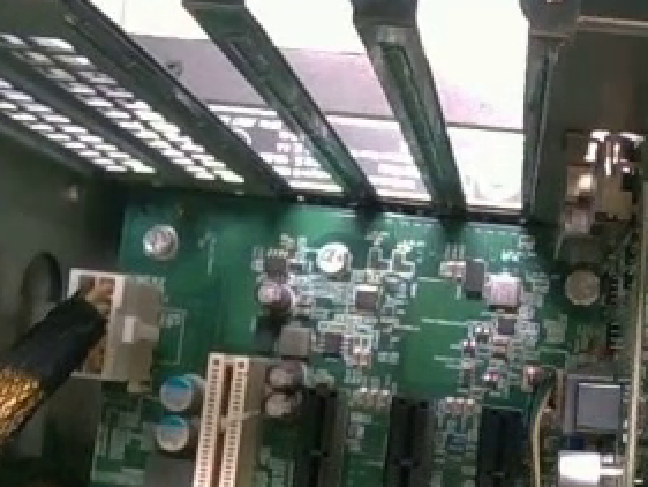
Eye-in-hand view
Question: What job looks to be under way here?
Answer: Working inside a computer case

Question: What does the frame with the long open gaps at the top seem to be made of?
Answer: It seems to be made of metal.

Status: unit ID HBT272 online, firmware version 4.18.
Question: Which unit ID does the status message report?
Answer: The unit ID reported is HBT272.

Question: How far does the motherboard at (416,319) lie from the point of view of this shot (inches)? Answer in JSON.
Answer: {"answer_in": 8.3}

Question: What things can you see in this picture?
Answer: Green circuit board, expansion slots, slot brackets, white connector, sleeved cable, screw, capacitors

